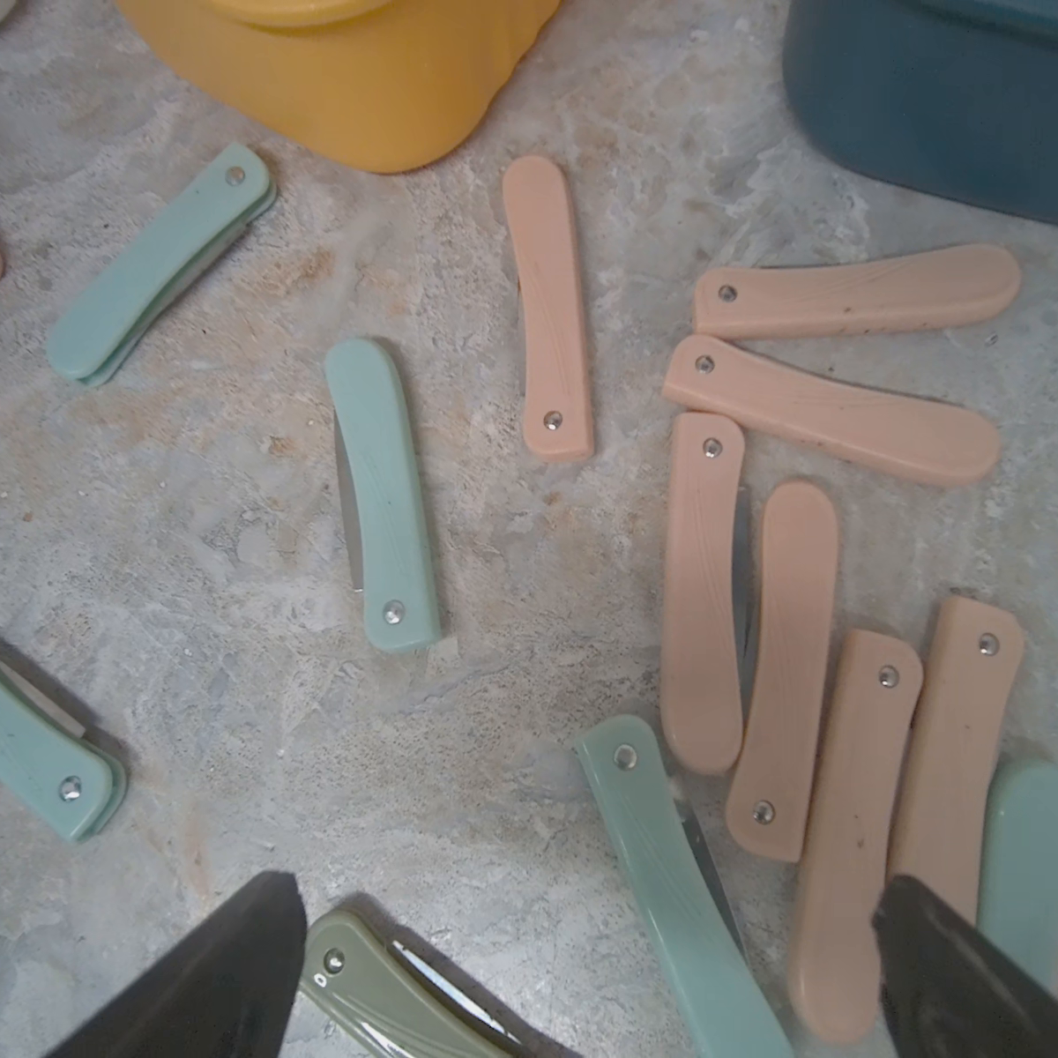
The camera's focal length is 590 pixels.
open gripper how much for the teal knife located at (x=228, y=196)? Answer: 2.4cm
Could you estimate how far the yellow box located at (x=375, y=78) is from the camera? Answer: 17.4cm
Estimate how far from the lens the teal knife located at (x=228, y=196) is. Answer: 21.4cm
